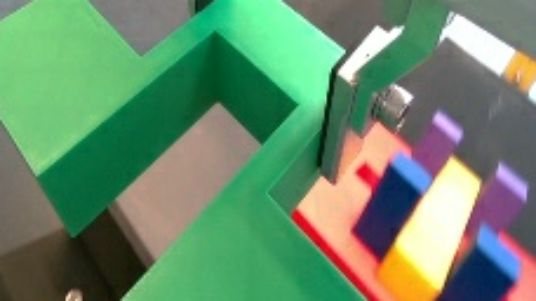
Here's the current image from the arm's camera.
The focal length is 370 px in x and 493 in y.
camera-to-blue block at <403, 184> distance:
26.8 centimeters
